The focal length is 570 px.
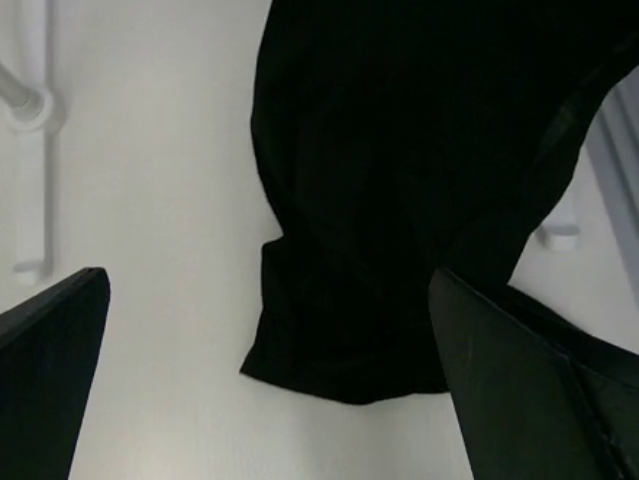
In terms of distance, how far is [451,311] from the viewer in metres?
0.14

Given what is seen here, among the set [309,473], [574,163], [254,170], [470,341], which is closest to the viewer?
[470,341]

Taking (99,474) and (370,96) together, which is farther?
(99,474)

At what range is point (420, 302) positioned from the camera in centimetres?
47.4

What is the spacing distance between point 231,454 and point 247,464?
0.63 inches

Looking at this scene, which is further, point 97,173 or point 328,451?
point 97,173

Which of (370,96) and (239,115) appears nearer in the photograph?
(370,96)

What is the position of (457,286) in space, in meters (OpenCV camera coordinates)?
(0.032, 0.011, 0.135)

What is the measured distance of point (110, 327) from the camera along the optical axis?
0.52 metres

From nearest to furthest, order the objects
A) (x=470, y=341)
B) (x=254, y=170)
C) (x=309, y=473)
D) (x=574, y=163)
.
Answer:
(x=470, y=341) < (x=574, y=163) < (x=309, y=473) < (x=254, y=170)

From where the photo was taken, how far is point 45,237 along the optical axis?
0.53 meters

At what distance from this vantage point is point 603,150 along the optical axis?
562 mm

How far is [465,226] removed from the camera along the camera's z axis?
1.526ft

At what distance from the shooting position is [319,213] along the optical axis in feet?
1.56

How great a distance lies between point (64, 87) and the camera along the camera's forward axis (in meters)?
0.59

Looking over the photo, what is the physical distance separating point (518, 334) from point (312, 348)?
40.5 centimetres

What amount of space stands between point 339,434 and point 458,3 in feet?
1.15

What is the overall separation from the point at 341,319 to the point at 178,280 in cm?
15.8

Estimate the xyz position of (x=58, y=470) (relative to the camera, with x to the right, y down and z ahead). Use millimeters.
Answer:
(-54, 48, 115)

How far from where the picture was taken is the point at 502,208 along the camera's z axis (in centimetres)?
44.8

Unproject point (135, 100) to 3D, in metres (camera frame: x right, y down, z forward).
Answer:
(-0.196, -0.148, 0.584)

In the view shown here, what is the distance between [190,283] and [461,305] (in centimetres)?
42.9

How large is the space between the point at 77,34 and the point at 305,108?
0.32m
